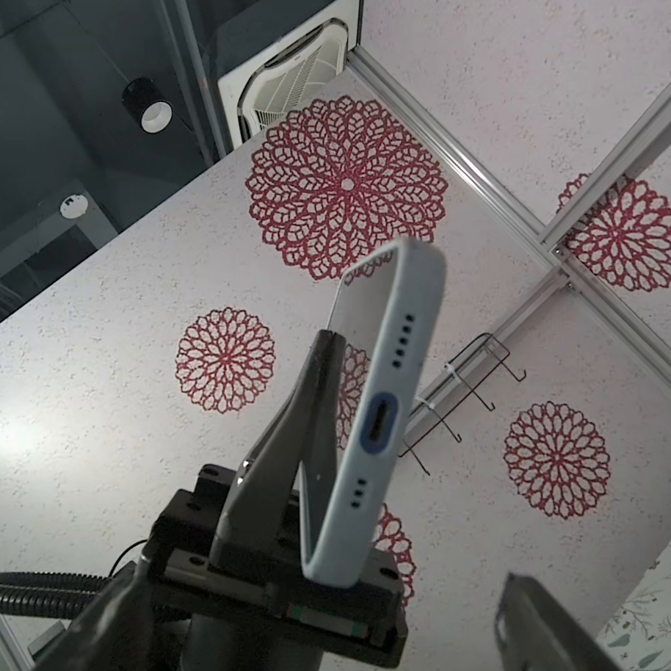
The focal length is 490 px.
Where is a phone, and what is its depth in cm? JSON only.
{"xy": [334, 527], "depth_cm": 10.1}
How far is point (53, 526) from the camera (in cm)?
75.3
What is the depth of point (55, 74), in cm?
279.6
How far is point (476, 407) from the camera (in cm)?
82.0
